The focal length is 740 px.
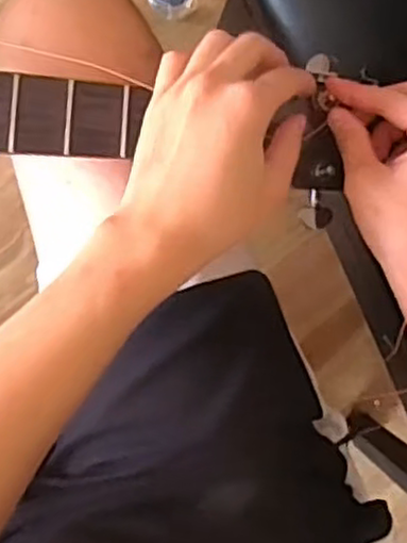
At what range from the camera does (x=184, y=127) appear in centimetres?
37.5

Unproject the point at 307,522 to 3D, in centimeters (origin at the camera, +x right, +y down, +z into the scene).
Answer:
(6.3, 14.8, 46.4)

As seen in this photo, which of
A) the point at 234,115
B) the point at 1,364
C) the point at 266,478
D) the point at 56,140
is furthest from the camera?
the point at 266,478

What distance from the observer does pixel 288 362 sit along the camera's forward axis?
49.5 cm

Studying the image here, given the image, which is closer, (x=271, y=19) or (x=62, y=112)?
(x=62, y=112)

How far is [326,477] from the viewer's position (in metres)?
0.498

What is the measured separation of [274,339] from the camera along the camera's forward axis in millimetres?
489

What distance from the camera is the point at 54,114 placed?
0.417m

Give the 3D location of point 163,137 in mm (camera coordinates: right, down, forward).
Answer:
(-21, -70, 382)

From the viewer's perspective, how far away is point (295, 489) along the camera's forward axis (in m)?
0.471

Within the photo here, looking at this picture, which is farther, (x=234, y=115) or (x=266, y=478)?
(x=266, y=478)

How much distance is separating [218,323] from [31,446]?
0.157 m

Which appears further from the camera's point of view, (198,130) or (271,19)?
(271,19)

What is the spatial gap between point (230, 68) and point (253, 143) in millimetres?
44

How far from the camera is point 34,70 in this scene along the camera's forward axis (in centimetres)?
42.0

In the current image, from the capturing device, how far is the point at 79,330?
34.1 centimetres

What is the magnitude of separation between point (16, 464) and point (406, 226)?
22.5 cm

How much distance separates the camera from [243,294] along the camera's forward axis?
1.551ft

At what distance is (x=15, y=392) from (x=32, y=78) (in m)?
0.184

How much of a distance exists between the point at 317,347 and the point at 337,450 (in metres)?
0.514

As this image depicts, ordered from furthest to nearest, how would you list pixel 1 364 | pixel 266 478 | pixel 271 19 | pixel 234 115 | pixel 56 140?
pixel 271 19, pixel 266 478, pixel 56 140, pixel 234 115, pixel 1 364

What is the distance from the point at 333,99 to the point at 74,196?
0.603 feet

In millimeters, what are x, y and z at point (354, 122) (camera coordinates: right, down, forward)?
(89, -87, 427)
